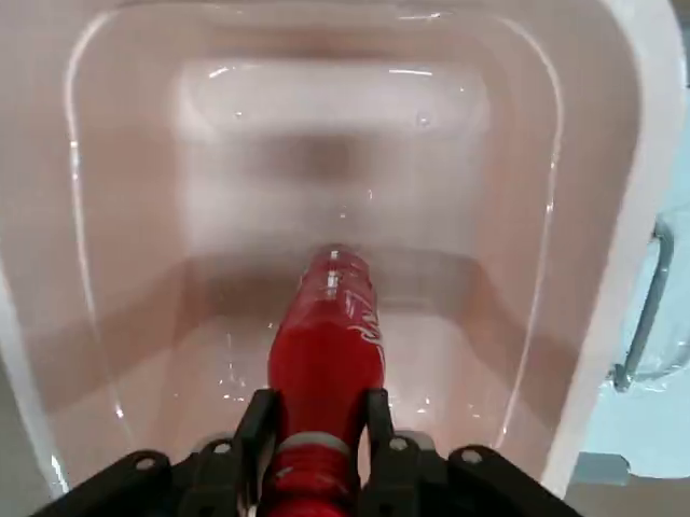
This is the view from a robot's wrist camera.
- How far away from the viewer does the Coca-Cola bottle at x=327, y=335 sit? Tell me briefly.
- The z-distance from the camera to the Coca-Cola bottle at x=327, y=335 is 6.5 inches.
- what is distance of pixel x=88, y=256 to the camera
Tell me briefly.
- The distance from the camera to pixel x=88, y=256 is 7.8 inches.
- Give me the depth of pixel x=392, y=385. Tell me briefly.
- The camera is separated from pixel x=392, y=385 by 12.9 inches.
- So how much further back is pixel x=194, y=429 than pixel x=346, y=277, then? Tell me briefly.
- The depth of pixel x=194, y=429 exceeds that of pixel x=346, y=277 by 3.3 inches.
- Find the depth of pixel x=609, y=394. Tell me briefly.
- Along the camera's viewing axis, pixel x=609, y=394 is 12.3 inches out.
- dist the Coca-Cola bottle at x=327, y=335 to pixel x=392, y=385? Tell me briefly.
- The Coca-Cola bottle at x=327, y=335 and pixel x=392, y=385 sit about 7.1 inches from each other.
